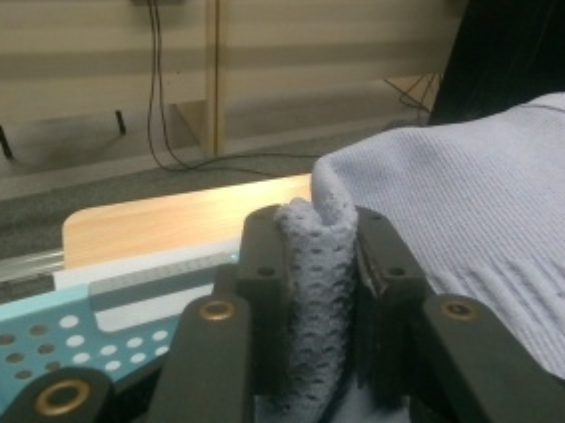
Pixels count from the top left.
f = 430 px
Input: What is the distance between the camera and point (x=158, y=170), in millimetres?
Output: 1527 millimetres
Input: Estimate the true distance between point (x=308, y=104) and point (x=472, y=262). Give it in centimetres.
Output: 200.5 centimetres
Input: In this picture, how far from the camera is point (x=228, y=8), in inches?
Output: 52.0 inches
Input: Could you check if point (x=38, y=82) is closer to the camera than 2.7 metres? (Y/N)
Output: Y
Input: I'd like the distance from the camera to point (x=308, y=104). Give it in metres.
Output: 2.036 metres
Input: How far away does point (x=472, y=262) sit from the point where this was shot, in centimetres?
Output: 9.8 centimetres
